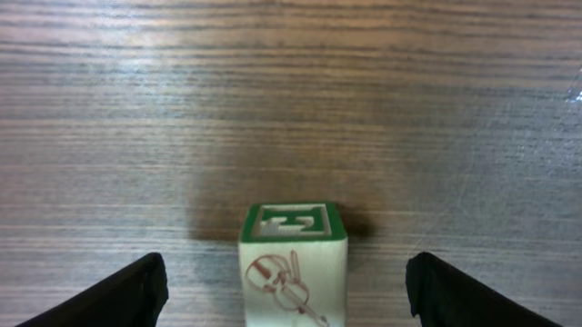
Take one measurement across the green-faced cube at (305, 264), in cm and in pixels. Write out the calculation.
True size ≈ 2.9 cm
Edge pixels: (240, 264), (346, 264)
Apparent size = 346 - 240 = 106 px
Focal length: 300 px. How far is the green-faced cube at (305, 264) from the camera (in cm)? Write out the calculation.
Distance = focal length × true size / apparent size = 300 × 2.9 / 106 = 8.2 cm
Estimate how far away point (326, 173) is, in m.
0.104
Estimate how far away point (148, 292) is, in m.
0.084
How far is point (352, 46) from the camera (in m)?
0.094
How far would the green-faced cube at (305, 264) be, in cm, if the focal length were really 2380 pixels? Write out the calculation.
Distance = focal length × true size / apparent size = 2380 × 2.9 / 106 = 65.1 cm
